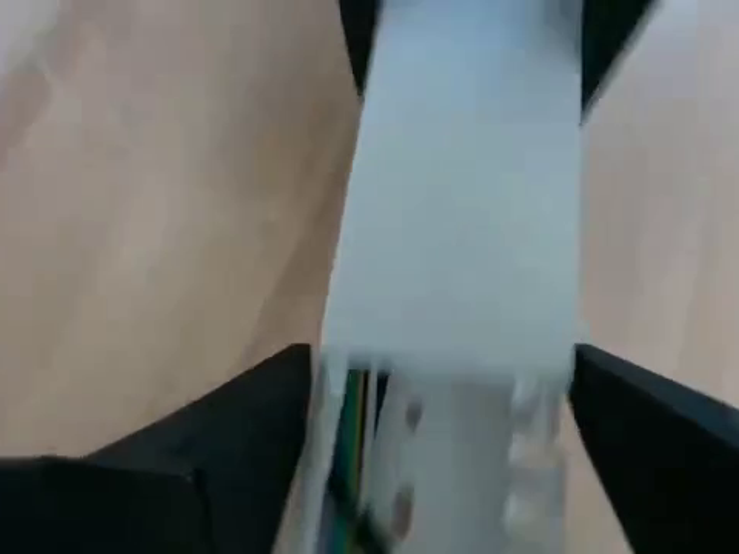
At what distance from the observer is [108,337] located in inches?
5.58

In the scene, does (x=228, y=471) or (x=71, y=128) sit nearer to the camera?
(x=228, y=471)

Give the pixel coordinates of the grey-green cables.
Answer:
(351,403)

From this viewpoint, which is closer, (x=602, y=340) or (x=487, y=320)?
(x=487, y=320)

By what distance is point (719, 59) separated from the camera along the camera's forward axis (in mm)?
195

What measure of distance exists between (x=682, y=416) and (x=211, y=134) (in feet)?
0.494

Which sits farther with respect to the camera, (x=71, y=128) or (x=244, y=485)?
(x=71, y=128)

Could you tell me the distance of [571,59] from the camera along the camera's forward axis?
0.119m

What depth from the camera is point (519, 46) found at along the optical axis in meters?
0.120

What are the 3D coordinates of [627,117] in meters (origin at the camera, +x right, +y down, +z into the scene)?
(0.096, -0.059, 0.182)

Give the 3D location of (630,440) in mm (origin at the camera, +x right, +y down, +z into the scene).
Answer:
(42, 26, 78)

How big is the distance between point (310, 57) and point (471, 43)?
2.98 inches

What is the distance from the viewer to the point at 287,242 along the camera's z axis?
155 mm

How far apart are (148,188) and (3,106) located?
5.4cm

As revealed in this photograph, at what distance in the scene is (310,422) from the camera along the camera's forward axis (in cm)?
9.4

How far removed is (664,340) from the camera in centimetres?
15.7

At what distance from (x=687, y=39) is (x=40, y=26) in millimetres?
241

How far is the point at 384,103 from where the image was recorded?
113 millimetres
